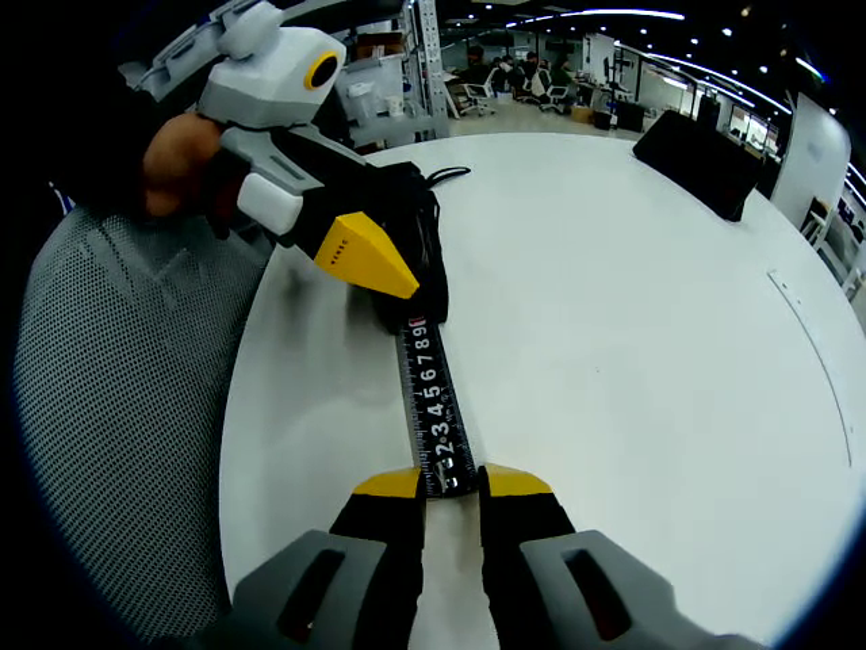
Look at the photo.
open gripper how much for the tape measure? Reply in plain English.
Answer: Edge to edge, the tape measure spans 2.4 centimeters.
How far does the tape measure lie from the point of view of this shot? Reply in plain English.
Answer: Judging by eye, the tape measure is 13.6 centimeters from the camera.
